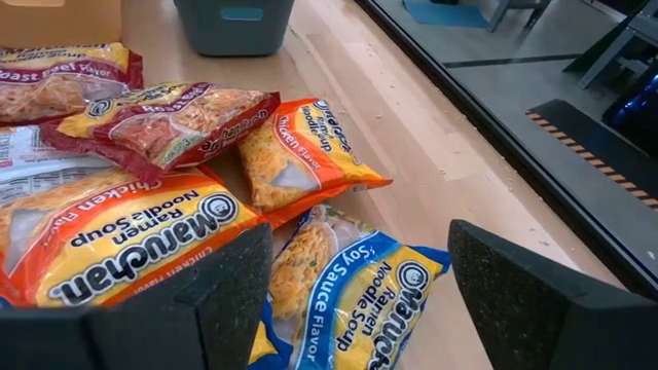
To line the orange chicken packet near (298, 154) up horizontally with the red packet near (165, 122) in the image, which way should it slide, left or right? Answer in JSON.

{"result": "left"}

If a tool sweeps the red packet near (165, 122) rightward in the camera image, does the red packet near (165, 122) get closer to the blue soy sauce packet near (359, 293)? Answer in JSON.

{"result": "yes"}

